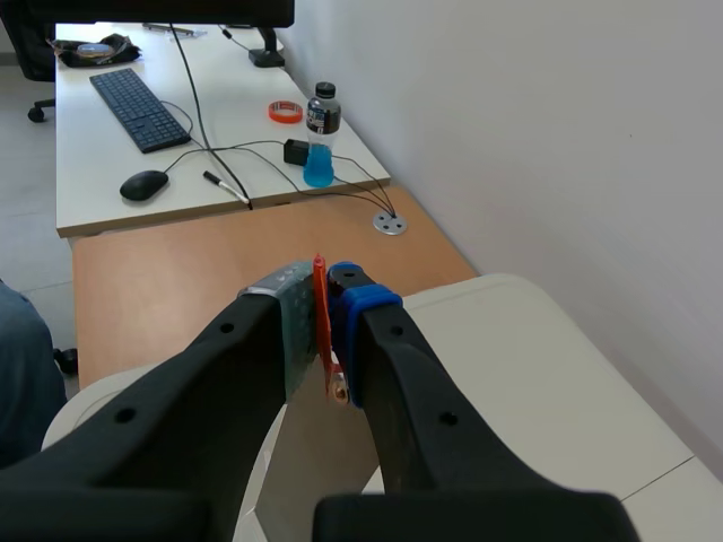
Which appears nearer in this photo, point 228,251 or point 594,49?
point 594,49

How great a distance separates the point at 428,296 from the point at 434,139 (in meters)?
0.48

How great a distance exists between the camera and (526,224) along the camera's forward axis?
0.74 metres

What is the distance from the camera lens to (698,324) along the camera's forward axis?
1.728 ft

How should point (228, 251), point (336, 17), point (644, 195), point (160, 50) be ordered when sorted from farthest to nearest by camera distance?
point (160, 50), point (336, 17), point (228, 251), point (644, 195)

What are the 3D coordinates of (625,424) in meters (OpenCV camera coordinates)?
(0.262, 0.158, 0.445)

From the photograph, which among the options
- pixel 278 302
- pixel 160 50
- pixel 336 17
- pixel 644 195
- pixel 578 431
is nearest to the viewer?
pixel 278 302

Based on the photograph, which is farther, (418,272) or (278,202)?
(278,202)

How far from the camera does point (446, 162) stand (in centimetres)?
88.7

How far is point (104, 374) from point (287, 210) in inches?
18.06

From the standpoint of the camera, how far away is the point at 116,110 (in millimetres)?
1065

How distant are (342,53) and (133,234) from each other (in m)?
0.71

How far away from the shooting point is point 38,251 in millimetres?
1637

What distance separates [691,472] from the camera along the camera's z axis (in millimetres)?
418

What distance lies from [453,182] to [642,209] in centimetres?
38.5

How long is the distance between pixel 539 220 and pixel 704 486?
415 millimetres

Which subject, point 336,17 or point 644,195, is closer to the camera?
point 644,195

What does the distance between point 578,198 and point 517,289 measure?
191mm

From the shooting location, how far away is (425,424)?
6.4cm

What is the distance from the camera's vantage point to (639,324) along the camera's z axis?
597mm

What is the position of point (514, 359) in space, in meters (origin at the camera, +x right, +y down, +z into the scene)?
(0.160, 0.100, 0.482)

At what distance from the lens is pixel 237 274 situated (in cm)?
78.8

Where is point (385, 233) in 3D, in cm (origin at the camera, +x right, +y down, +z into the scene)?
(3.7, -7.4, 92.6)
